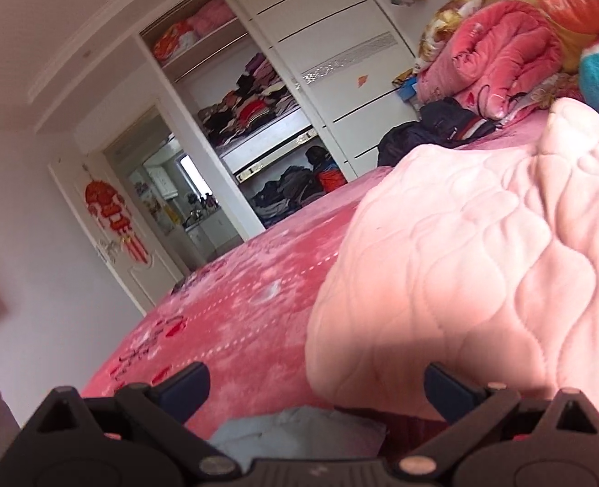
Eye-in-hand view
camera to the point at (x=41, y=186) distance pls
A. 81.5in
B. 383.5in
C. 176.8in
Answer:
A
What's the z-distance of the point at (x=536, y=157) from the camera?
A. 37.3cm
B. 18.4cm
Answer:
B
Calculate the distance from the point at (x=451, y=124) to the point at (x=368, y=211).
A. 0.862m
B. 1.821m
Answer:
A
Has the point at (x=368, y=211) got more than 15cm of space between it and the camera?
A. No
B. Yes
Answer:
B
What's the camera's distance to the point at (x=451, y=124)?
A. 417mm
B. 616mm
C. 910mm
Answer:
C
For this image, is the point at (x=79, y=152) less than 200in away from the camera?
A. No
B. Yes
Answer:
B
